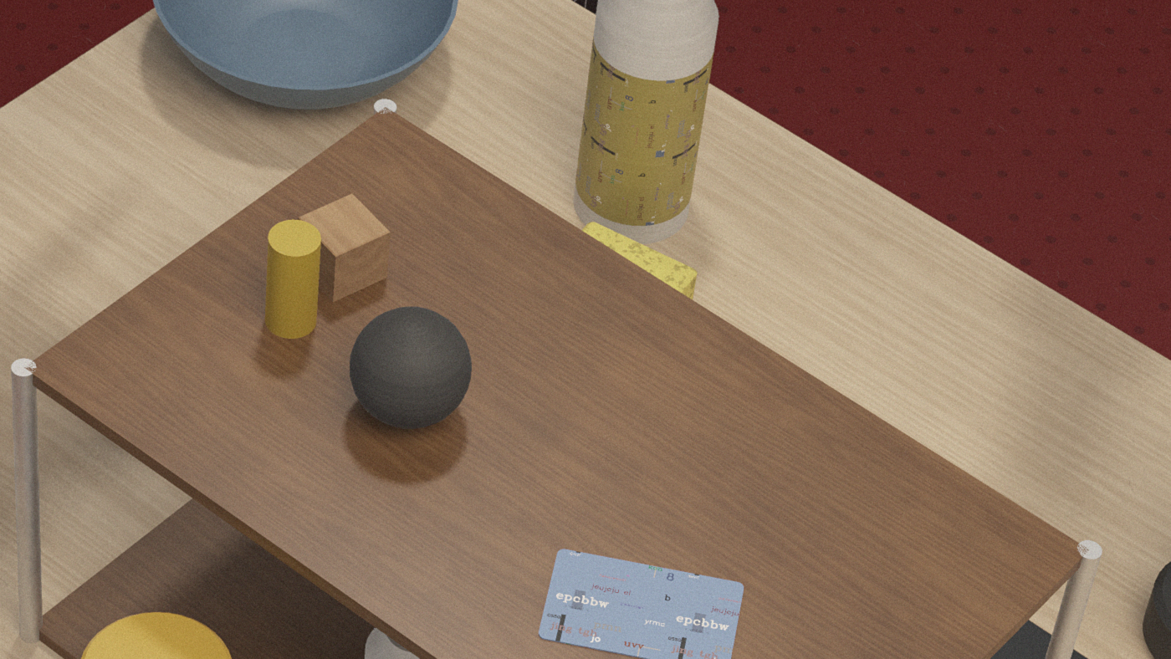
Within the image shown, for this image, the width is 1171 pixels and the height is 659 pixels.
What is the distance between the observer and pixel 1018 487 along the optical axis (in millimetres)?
1933

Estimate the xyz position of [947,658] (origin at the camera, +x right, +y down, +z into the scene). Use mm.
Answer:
(162, 147, 1587)

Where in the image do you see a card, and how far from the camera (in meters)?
(639, 609), 1.589 meters

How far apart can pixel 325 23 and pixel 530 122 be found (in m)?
0.145

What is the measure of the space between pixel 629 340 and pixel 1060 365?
38.4cm

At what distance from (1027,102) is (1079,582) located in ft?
6.096

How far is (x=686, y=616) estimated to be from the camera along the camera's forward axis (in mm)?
1589

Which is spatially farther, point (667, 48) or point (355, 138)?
point (667, 48)

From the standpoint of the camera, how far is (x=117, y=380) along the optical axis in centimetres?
165.9

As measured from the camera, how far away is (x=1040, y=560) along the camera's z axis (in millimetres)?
1633

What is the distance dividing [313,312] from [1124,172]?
1.844m

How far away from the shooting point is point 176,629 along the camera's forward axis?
1649 mm

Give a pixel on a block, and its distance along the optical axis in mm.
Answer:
(349,247), 1690 mm

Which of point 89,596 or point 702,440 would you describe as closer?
point 702,440

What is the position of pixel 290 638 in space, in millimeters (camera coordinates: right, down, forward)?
(-150, 157, 1802)

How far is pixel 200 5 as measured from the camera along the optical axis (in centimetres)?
212.3

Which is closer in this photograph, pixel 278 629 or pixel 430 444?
pixel 430 444

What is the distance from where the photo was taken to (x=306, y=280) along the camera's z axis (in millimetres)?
1664

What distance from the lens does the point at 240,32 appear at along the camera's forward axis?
6.992 ft
